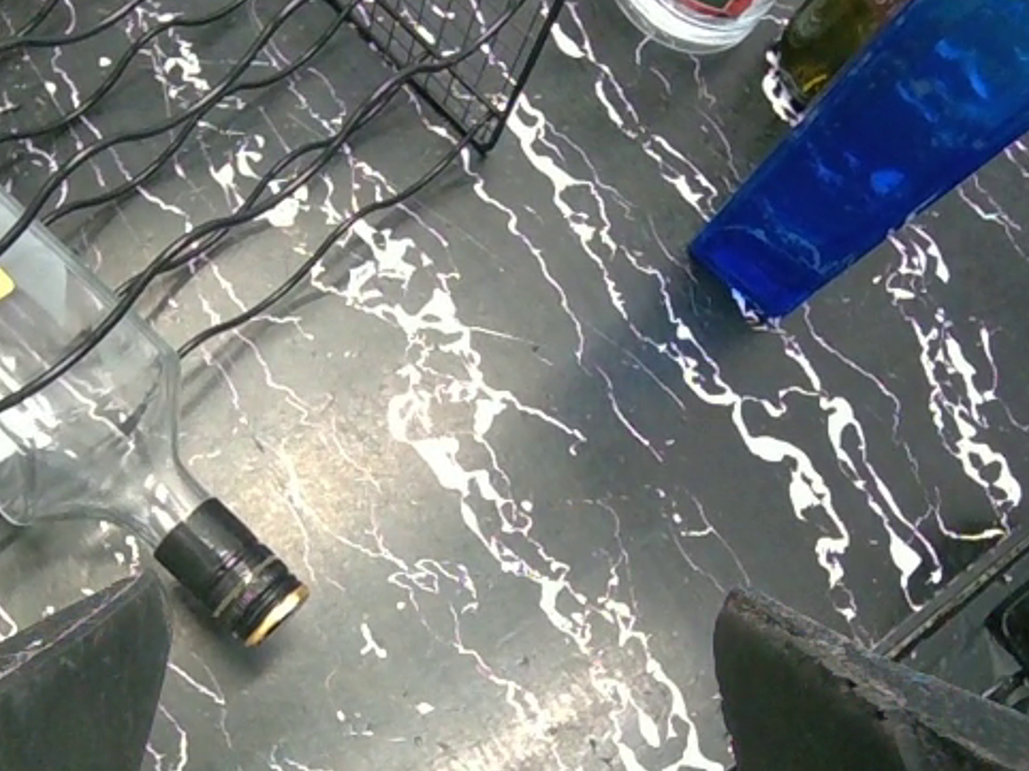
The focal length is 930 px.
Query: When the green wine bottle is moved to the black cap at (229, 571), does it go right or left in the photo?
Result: left
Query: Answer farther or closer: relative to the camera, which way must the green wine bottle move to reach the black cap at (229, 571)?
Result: closer
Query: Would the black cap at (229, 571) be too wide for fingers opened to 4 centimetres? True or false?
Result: false
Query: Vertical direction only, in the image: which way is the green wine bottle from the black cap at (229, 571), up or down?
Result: up
